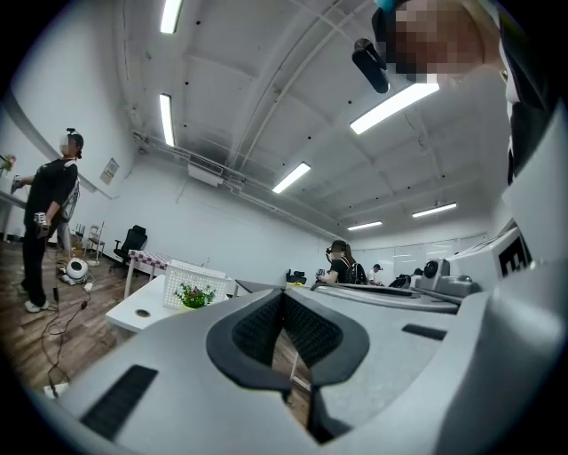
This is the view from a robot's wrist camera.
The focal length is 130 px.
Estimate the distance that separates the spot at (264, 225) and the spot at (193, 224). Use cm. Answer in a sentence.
The Euclidean distance from the spot at (264, 225) to the spot at (193, 224) measures 211.8 centimetres.
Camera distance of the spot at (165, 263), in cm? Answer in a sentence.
The estimated depth of the spot at (165, 263) from the camera is 147.1 centimetres.
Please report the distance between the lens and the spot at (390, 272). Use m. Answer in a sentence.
The spot at (390, 272) lies at roughly 3.923 metres from the camera.
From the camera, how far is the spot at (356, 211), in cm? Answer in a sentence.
The spot at (356, 211) is at a depth of 485.2 centimetres.
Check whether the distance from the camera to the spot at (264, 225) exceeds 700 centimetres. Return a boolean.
False
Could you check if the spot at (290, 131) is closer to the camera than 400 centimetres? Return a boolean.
True
